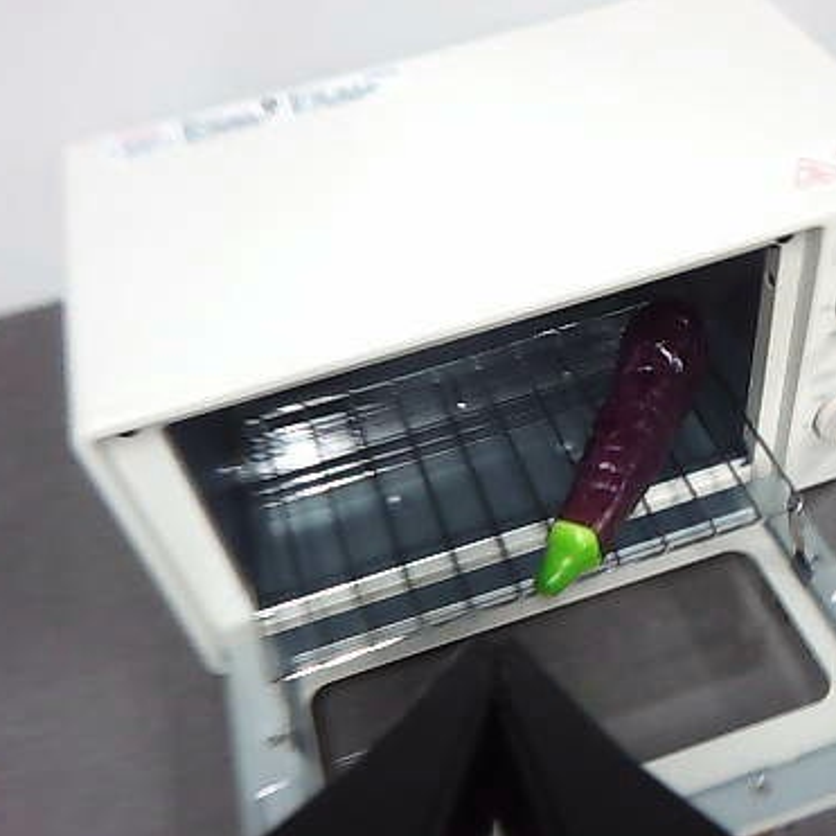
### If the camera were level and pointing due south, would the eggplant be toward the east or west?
west

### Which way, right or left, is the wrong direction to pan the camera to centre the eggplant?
left

